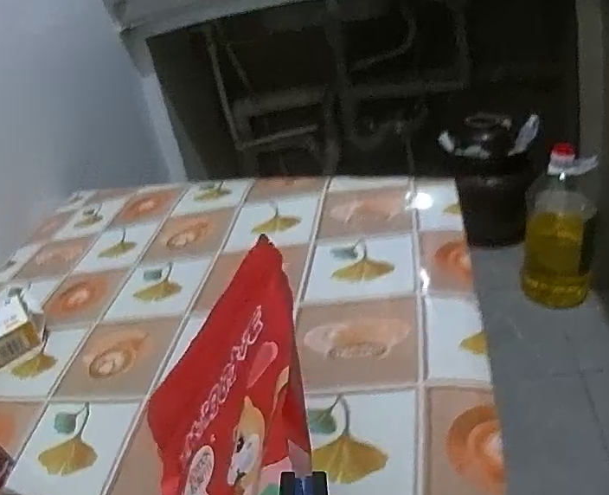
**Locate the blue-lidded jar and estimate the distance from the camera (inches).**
I can't see the blue-lidded jar here.

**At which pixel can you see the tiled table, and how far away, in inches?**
(382,346), 14 in

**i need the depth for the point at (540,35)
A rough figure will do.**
The point at (540,35) sits about 52 in away.

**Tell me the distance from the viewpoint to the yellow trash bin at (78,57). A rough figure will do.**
I can't answer that: there isn't a yellow trash bin in the photo.

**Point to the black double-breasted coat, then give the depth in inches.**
I can't tell, because I don't see any black double-breasted coat.

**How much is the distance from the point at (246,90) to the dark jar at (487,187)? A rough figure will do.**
Looks like 33 in.

